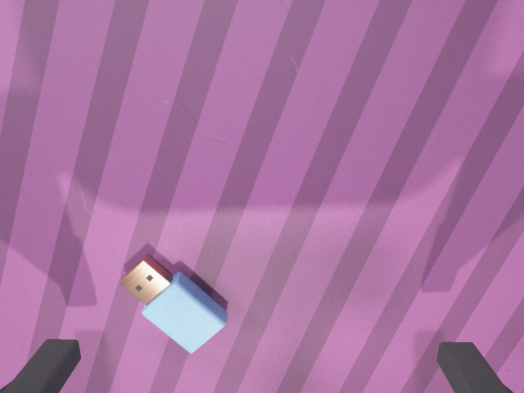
Operator: Is the pointing axis of your fingers within 12 mm of the plug?
(a) No
(b) Yes
Robot: a
Operator: How far must I push the gripper forward so the fingertips line up with the plug?
Robot: 10 mm
Operator: what's the forward distance to point (78,250) from the fingertips along the gripper's pointing direction
(a) 33 mm
(b) 17 mm
Robot: b
Operator: is it lined up with point (78,250) within 50 mm or not
(a) No
(b) Yes
Robot: a
